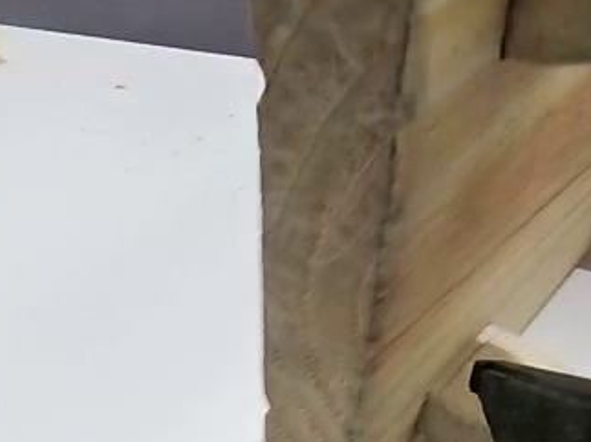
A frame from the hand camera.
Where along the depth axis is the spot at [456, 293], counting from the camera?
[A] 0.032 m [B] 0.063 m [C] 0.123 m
[C]
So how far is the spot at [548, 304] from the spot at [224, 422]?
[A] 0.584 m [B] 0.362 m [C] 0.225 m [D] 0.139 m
[D]
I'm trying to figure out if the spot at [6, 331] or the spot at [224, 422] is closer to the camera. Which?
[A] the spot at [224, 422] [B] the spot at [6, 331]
[A]
